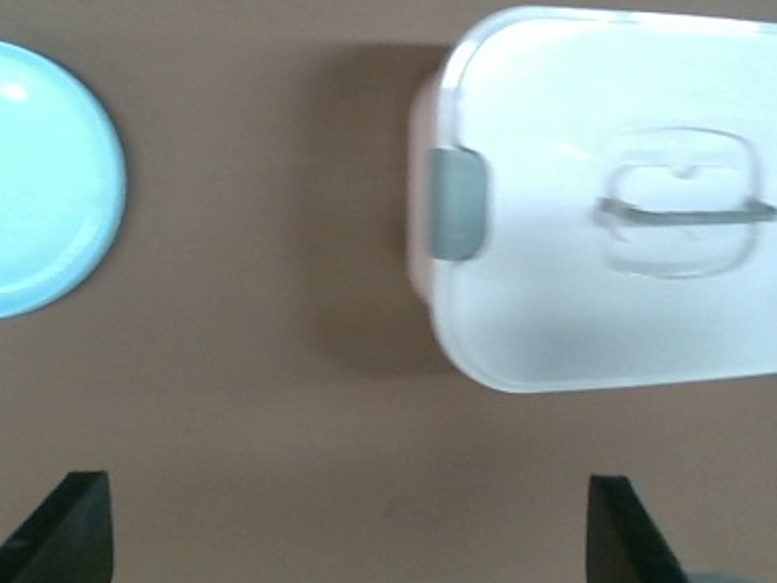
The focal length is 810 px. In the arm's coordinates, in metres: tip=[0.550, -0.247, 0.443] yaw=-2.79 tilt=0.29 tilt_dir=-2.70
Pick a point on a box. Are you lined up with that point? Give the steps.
Box: pixel (644, 322)
Spot straight below the gripper: (210, 265)
Error right in the image ≈ 0.265 m
Error up in the image ≈ -0.033 m
Image right, in the arm's axes = (cos(yaw), sin(yaw)) = (cos(-2.79), sin(-2.79)) = (-0.939, -0.344)
Image up, in the arm's axes = (-sin(yaw), cos(yaw)) = (0.344, -0.939)
Move = error right × image right + error up × image up = 0.265 × (-0.939, -0.344) + (-0.033) × (0.344, -0.939) = (-0.260, -0.060) m
Goal = tip + move = (0.550, -0.247) + (-0.260, -0.060) = (0.290, -0.307) m
Distance to move = √((-0.260)² + (-0.060)²) = 0.267 m
Lined up (within 0.02 m)? 0.267 ≥ 0.02, so no
